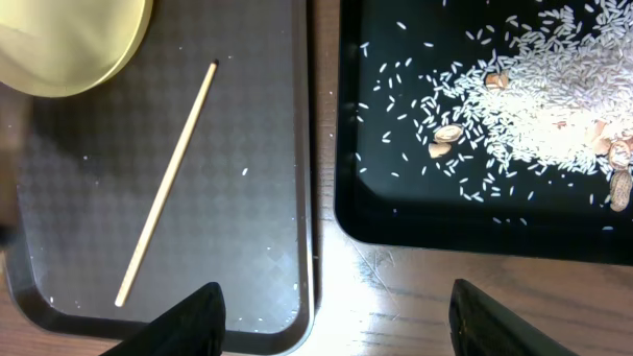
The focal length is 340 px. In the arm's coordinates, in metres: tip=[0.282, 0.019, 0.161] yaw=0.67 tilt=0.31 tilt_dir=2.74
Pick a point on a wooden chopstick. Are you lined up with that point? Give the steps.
Wooden chopstick: pixel (184, 140)
Where the gripper would land: (365, 197)
Error right in the picture ≈ -0.149 m
Error up in the picture ≈ 0.043 m
Picture right, in the arm's axes = (cos(yaw), sin(yaw)) = (cos(0.67), sin(0.67)) = (0.784, 0.621)
Picture up, in the arm's axes = (-sin(yaw), cos(yaw)) = (-0.621, 0.784)
Move = error right * picture right + error up * picture up = -0.149 * (0.784, 0.621) + 0.043 * (-0.621, 0.784) = (-0.144, -0.059) m
Target = tip + move = (0.282, 0.019) + (-0.144, -0.059) = (0.138, -0.040) m
Length of the move = sqrt((-0.144)^2 + (-0.059)^2) = 0.156 m
Lined up (within 0.02 m)? 0.156 >= 0.02, so no
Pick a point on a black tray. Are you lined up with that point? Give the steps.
Black tray: pixel (233, 231)
Where the gripper would land: (365, 197)
Error right in the picture ≈ -0.109 m
Error up in the picture ≈ -0.033 m
Picture right, in the arm's axes = (cos(yaw), sin(yaw)) = (cos(0.67), sin(0.67)) = (0.784, 0.621)
Picture up, in the arm's axes = (-sin(yaw), cos(yaw)) = (-0.621, 0.784)
Move = error right * picture right + error up * picture up = -0.109 * (0.784, 0.621) + (-0.033) * (-0.621, 0.784) = (-0.065, -0.094) m
Target = tip + move = (0.282, 0.019) + (-0.065, -0.094) = (0.217, -0.075) m
Length of the move = sqrt((-0.065)^2 + (-0.094)^2) = 0.114 m
Lined up (within 0.02 m)? 0.114 >= 0.02, so no
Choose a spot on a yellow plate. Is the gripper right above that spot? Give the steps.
Yellow plate: pixel (70, 40)
Where the gripper would land: (365, 197)
Error right in the picture ≈ -0.241 m
Error up in the picture ≈ 0.123 m
Picture right, in the arm's axes = (cos(yaw), sin(yaw)) = (cos(0.67), sin(0.67)) = (0.784, 0.621)
Picture up, in the arm's axes = (-sin(yaw), cos(yaw)) = (-0.621, 0.784)
Move = error right * picture right + error up * picture up = -0.241 * (0.784, 0.621) + 0.123 * (-0.621, 0.784) = (-0.265, -0.053) m
Target = tip + move = (0.282, 0.019) + (-0.265, -0.053) = (0.017, -0.034) m
Length of the move = sqrt((-0.265)^2 + (-0.053)^2) = 0.270 m
Lined up (within 0.02 m)? 0.270 >= 0.02, so no
